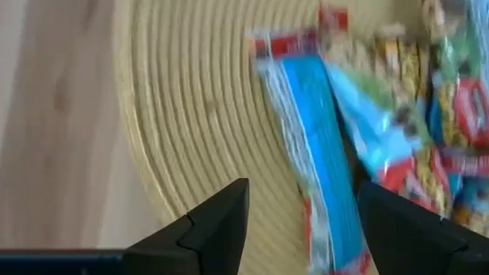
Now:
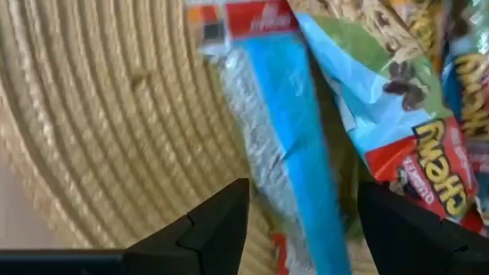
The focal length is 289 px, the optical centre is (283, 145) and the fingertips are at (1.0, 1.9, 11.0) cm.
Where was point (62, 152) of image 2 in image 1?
[164, 154]
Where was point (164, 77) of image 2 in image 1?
[226, 107]
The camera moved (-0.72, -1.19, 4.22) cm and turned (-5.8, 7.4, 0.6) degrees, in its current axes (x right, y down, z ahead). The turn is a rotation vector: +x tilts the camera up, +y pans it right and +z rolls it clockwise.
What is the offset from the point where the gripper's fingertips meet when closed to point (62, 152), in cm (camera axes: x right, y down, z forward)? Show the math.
Match in image 1: (164, 154)
Lens distortion: small
With the camera's turn undone = (164, 154) rotated by (5.8, -7.4, -0.6) degrees = (117, 126)
Shift in x = 117 - 62 = 55 px
Pixels from centre = 117 - 283 = -166 px
Depth = (focal length * move right - pixels from centre * move ahead) / shift = (289 * (-0.72) - (-166) * 4.22) / 55 = (-208.08 - (-700.52)) / 55 = 492.44 / 55 = 9.0 cm
Right of the camera = (x - centre x) * depth / focal length = (62 - 283) * 9.0 / 289 = -6.9 cm
Down from the camera = (y - centre y) * depth / focal length = (152 - 145) * 9.0 / 289 = 0.2 cm
From the fingertips = (right, down, depth) - fingertips = (-6.9, 0.2, 9.0) - (1.0, 1.9, 11.0) = (-7.9, -1.7, -2.0) cm
Between the fingers? no
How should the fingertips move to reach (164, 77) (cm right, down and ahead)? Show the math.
Match in image 1: (226, 107)
Lens distortion: small
With the camera's turn undone = (226, 107) rotated by (5.8, -7.4, -0.6) degrees = (184, 76)
Shift in x = 184 - 164 = 20 px
Pixels from centre = 184 - 283 = -99 px
Depth = (focal length * move right - pixels from centre * move ahead) / shift = (289 * (-0.72) - (-99) * 4.22) / 20 = (-208.08 - (-417.78)) / 20 = 209.7 / 20 = 10.5 cm
Right of the camera = (x - centre x) * depth / focal length = (164 - 283) * 10.5 / 289 = -4.3 cm
Down from the camera = (y - centre y) * depth / focal length = (77 - 145) * 10.5 / 289 = -2.5 cm
From the fingertips = (right, down, depth) - fingertips = (-4.3, -2.5, 10.5) - (1.0, 1.9, 11.0) = (-5.3, -4.4, -0.5) cm
Between the fingers? no
